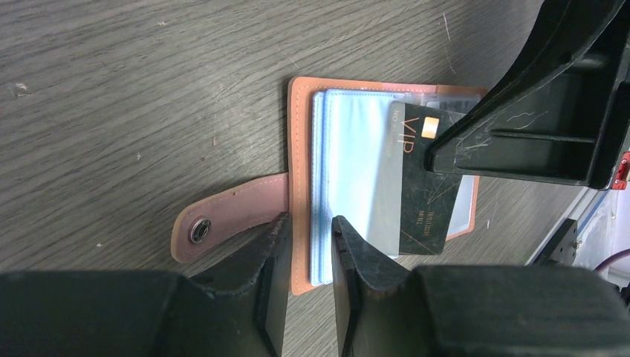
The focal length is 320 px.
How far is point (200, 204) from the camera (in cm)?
12.5
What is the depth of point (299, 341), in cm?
17.2
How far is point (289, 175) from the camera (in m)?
0.15
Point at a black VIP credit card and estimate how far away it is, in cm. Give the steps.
Position in the image: (414, 191)
Edge pixels: (405, 253), (432, 109)
Apparent size = √((432 - 405)² + (253 - 109)²) = 147 px
True size ≈ 8.3 cm
Depth = focal length · true size / apparent size = 320 · 8.3 / 147 = 18.1 cm
